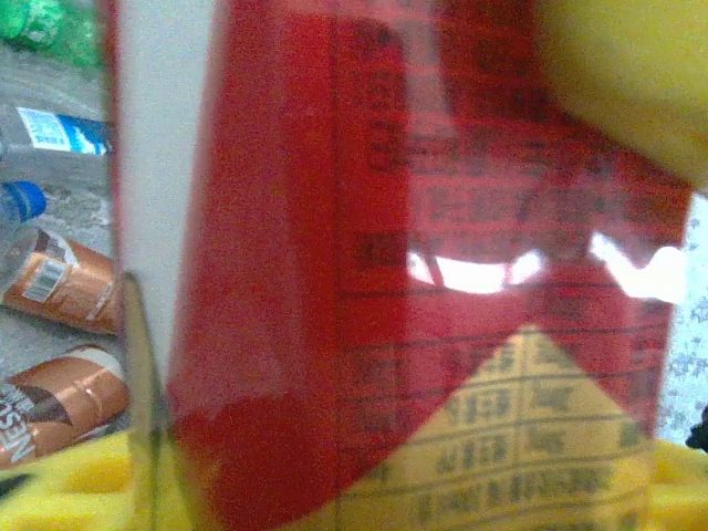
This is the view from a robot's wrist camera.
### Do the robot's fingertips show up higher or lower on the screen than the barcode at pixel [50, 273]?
lower

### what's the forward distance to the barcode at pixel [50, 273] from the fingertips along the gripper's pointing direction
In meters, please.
0.190 meters

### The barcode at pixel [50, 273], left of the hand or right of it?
left

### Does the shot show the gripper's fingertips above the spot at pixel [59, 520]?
yes

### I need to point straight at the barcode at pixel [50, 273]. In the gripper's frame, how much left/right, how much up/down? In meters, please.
0.214 meters to the left, 0.059 meters down

